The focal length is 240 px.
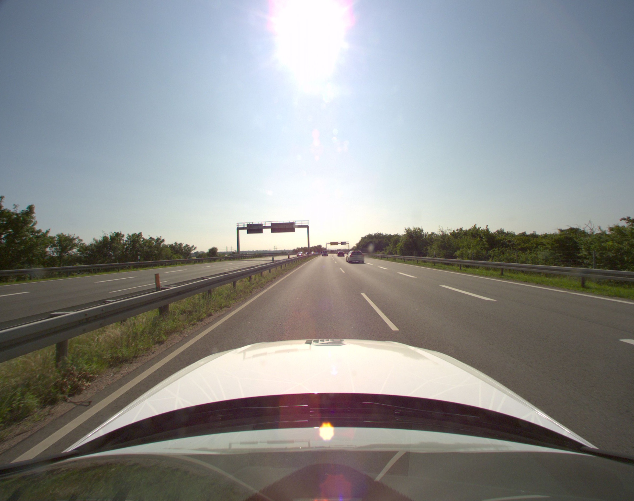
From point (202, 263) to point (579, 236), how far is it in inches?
1464

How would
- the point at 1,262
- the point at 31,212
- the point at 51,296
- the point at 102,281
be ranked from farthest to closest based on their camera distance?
the point at 31,212, the point at 1,262, the point at 102,281, the point at 51,296

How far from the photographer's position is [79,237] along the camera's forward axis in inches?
836

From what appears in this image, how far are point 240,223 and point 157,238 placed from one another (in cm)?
2084

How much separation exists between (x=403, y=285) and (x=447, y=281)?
295 cm

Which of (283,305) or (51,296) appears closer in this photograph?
(283,305)

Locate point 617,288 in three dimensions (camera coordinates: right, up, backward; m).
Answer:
(10.66, -1.39, -8.53)

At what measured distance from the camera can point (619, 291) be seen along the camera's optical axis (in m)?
7.88

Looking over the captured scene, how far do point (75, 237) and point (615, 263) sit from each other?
36113mm

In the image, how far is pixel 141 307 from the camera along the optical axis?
4.02 m

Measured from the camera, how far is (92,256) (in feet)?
75.0

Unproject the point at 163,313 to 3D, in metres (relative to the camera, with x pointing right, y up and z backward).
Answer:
(-3.29, -1.31, -4.92)

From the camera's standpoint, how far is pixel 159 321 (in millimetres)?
4442

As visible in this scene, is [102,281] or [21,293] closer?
[21,293]

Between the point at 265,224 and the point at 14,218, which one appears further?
the point at 265,224

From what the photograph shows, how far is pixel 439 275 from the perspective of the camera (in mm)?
14134

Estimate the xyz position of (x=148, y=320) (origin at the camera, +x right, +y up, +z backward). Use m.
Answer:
(-3.34, -1.36, -4.58)

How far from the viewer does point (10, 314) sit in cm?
688

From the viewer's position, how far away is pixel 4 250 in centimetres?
1570

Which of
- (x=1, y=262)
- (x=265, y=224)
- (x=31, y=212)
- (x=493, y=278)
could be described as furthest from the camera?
(x=265, y=224)

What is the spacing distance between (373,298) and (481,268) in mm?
13653

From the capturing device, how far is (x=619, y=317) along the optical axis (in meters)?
5.25

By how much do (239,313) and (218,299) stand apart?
117 cm
